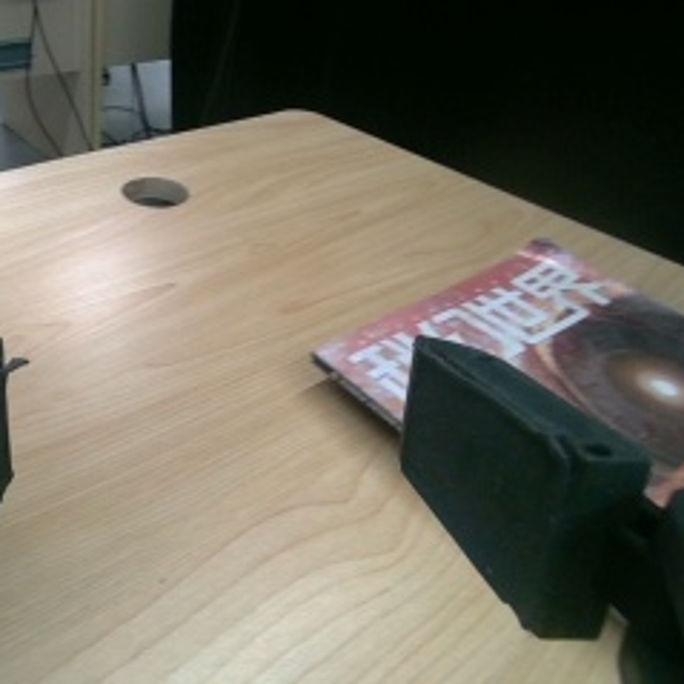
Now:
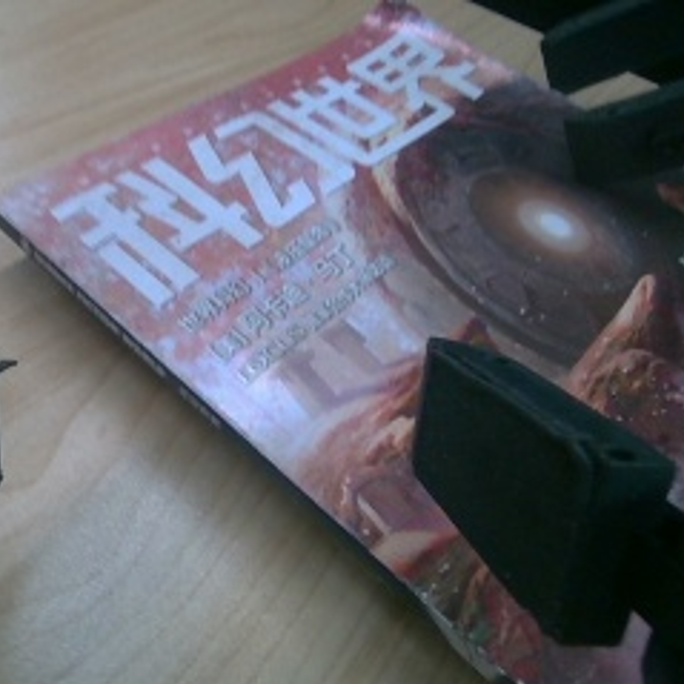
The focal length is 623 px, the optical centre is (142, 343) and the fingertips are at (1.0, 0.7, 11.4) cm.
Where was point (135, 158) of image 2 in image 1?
[389, 331]
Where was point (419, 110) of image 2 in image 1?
[563, 310]
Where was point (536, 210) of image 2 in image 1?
[651, 377]
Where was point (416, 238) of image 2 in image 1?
[568, 389]
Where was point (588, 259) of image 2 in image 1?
out of view
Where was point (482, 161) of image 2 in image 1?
[611, 345]
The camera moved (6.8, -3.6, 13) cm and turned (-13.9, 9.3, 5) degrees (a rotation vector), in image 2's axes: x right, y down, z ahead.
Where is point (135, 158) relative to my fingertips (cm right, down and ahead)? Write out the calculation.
In image 1: (389, 331)
Lens distortion: small
Corrected for the turn = (389, 331) rotated by (13.9, -9.3, -5) degrees = (276, 163)
Parallax in x = 276 - 135 = 141 px
Pixels from centre = 276 - 142 = 134 px
Depth = (focal length * move right - pixels from centre * move ahead) / parallax = (623 * 6.8 - 134 * 13) / 141 = (4236.4 - 1742) / 141 = 2494.4 / 141 = 17.7 cm
Right of the camera = (x - centre x) * depth / focal length = (135 - 142) * 17.7 / 623 = -0.2 cm
Down from the camera = (y - centre y) * depth / focal length = (158 - 343) * 17.7 / 623 = -5.3 cm
Offset = (right, down, depth) - fingertips = (-0.2, -5.3, 17.7) - (1.0, 0.7, 11.4) = (-1.2, -6.0, 6.3) cm
Would the fingertips close on that exact spot? no
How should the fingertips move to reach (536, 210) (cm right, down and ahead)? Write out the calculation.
In image 1: (651, 377)
Lens distortion: small, but the parallax is too slight for a reliable depth
Depth ≈ 18.1 cm
Right of the camera ≈ 11.6 cm
Down from the camera ≈ -3.9 cm
Offset = (right, down, depth) - fingertips = (11.6, -3.9, 18.1) - (1.0, 0.7, 11.4) = (10.6, -4.6, 6.7) cm
Would the fingertips close on that exact spot? no
